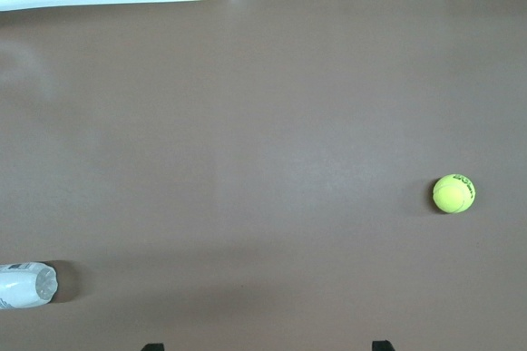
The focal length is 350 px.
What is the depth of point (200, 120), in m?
0.607
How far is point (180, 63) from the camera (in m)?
0.600
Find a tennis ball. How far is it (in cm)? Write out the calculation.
Position in the image: (454, 190)
Endpoints: (433, 193), (474, 193)
Apparent size = 474 − 433 = 41 px
Actual size ≈ 6.4 cm
Depth = focal length × actual size ÷ apparent size = 350 × 6.4 ÷ 41 = 54.6 cm
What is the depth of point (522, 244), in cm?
63.7
